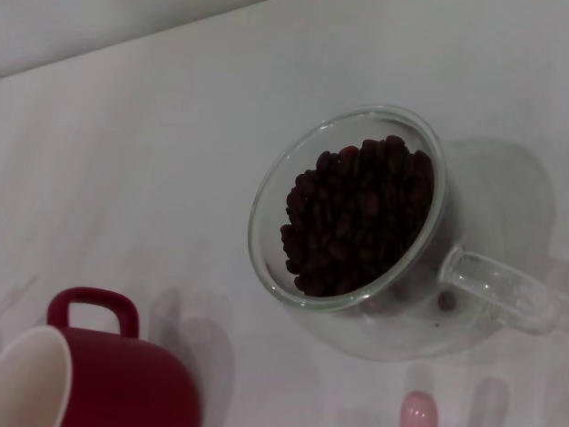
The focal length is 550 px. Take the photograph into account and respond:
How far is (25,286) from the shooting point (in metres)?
0.487

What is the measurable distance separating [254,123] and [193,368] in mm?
175

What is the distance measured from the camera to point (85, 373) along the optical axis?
252 mm

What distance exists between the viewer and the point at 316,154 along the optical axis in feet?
0.802

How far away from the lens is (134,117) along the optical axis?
19.87 inches

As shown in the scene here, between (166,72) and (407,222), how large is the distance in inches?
13.86

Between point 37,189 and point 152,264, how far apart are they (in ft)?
0.750

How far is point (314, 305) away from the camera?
0.200m

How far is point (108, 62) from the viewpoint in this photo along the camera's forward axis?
59.0cm

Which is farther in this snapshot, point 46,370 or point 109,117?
point 109,117

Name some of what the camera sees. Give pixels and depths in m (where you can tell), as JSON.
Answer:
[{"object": "coffee beans", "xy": [362, 214], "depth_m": 0.229}, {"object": "red cup", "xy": [103, 382], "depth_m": 0.257}, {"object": "glass", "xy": [358, 232]}]

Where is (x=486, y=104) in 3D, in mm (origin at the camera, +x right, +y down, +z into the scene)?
(106, -57, 289)

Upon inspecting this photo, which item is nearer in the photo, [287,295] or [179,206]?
[287,295]

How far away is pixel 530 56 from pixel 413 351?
16.4 centimetres

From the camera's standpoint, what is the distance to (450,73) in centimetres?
31.2

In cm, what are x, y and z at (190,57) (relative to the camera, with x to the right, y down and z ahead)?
(-8.4, -13.9, 49.4)

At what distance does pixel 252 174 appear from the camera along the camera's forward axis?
0.374m

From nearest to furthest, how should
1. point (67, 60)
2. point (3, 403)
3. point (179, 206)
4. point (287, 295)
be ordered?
point (287, 295) < point (3, 403) < point (179, 206) < point (67, 60)
